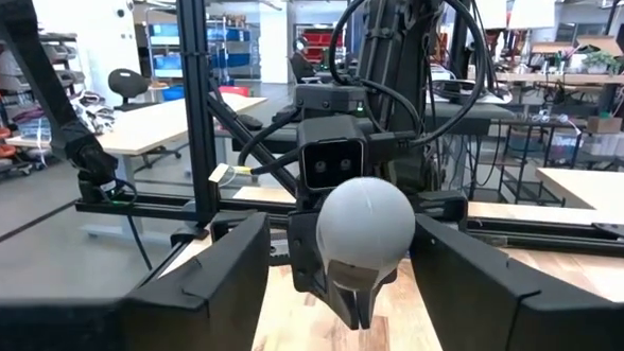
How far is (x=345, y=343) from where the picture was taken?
37.8 centimetres

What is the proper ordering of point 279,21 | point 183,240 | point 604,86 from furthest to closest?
point 279,21
point 604,86
point 183,240

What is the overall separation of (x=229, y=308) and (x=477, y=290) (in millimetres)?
50

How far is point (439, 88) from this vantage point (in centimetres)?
100.5

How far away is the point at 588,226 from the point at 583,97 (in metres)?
2.570

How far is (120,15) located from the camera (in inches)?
146.02

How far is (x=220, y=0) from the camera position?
13.178 ft

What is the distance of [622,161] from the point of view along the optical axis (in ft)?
8.306

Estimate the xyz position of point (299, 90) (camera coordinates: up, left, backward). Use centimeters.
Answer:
(7.7, 1.1, -31.0)

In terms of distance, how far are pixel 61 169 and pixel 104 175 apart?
11.050ft

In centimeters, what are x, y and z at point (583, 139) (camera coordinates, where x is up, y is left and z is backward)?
(27.1, -203.1, -256.8)

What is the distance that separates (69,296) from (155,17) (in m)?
3.842

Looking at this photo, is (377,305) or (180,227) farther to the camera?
(180,227)

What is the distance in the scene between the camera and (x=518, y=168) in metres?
2.747

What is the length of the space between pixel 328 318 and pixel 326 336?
0.028 m

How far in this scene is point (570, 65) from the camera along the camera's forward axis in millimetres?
2307

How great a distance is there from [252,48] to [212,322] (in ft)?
14.781

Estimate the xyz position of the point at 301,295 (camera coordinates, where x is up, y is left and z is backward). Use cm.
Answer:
(-15.7, 1.4, -45.2)

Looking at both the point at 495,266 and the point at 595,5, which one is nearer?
the point at 495,266

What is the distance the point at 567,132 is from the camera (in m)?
2.556

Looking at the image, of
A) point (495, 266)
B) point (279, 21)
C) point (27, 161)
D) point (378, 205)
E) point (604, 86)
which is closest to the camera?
point (495, 266)

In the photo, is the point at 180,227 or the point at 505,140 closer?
the point at 180,227

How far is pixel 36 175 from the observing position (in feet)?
10.316
